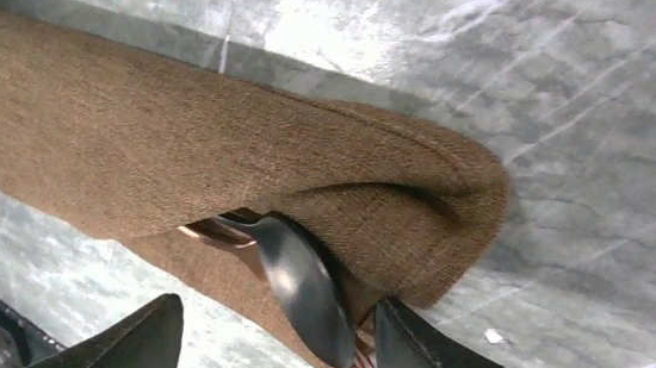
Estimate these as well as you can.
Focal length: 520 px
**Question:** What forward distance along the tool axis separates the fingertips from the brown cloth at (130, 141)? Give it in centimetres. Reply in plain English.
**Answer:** Estimated 4.5 centimetres.

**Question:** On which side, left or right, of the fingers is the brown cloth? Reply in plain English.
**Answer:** left

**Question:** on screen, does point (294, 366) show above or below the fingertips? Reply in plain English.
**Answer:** In the picture, point (294, 366) is below the fingertips.

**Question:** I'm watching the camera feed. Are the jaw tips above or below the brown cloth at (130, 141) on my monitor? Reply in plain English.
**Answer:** The jaw tips appear below the brown cloth at (130, 141) in the photo.

